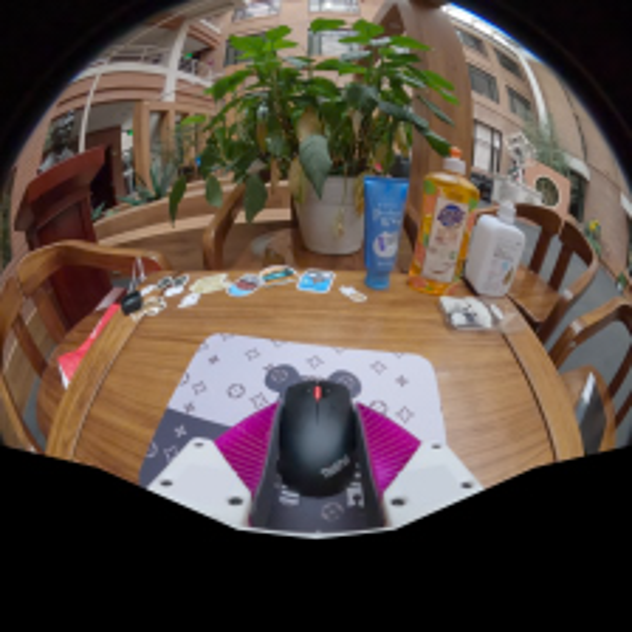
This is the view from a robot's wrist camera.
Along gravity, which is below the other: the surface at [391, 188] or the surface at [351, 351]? The surface at [351, 351].
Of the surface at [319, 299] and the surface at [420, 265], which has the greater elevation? The surface at [420, 265].
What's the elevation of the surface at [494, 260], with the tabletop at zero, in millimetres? About 70 millimetres.
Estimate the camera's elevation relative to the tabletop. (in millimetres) About 193 millimetres.
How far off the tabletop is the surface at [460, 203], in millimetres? About 146 millimetres.
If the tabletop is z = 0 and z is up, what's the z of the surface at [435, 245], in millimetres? About 78 millimetres.
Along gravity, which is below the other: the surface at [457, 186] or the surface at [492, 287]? The surface at [492, 287].
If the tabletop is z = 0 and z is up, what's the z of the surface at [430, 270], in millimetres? About 38 millimetres.
